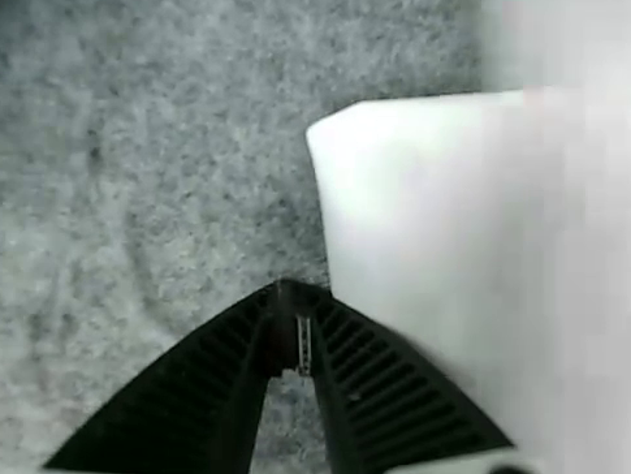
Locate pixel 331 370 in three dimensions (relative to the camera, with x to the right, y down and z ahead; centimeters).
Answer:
(0.3, 2.2, 10.1)

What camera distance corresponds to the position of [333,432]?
3.60 inches

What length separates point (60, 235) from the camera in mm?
117

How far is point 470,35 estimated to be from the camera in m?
0.107

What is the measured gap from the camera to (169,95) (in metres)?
0.108

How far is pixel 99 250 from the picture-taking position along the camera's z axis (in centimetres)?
11.9

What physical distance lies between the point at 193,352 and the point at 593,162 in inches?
3.29

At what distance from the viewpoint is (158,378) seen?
3.76 inches

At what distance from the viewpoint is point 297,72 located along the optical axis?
10.8 cm

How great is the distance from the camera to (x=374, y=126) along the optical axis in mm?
112

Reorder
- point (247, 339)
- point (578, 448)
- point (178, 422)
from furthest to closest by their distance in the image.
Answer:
1. point (578, 448)
2. point (247, 339)
3. point (178, 422)

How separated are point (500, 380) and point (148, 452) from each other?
78 mm

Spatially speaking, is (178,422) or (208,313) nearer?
(178,422)

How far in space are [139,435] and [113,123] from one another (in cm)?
5.6

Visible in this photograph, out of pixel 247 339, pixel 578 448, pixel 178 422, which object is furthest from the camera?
pixel 578 448

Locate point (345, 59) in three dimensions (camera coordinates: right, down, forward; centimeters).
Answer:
(0.6, -3.3, 10.8)

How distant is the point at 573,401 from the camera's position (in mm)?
131

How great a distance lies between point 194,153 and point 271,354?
0.041 metres

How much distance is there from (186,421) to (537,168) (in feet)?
0.259

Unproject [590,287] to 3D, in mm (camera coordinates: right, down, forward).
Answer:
(57, 10, 123)

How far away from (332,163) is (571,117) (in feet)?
0.153

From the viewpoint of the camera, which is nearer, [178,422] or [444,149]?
[178,422]

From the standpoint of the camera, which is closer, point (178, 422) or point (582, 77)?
point (178, 422)
